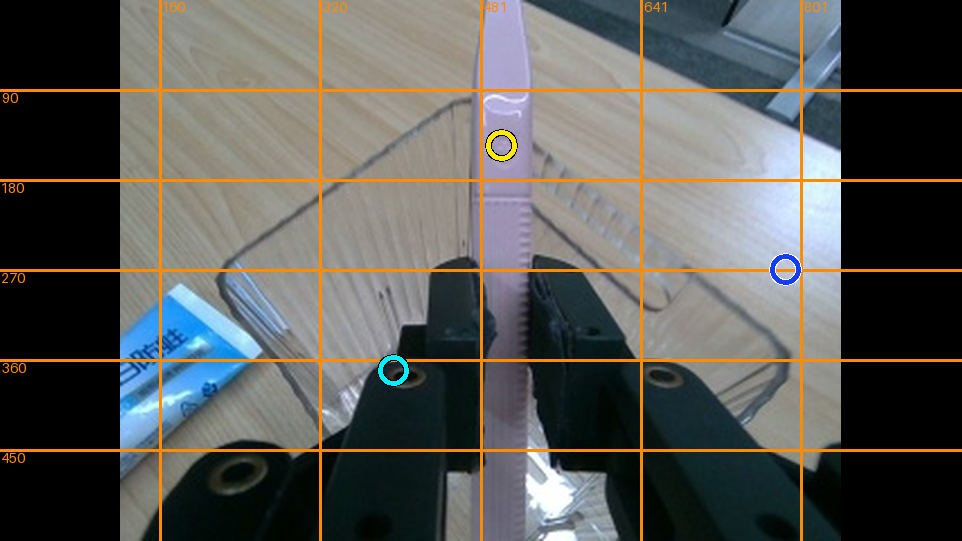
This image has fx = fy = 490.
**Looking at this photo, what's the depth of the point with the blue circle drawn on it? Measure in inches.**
10.0 in

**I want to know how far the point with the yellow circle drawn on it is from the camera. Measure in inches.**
3.6 in

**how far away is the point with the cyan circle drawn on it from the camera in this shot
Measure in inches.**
2.8 in

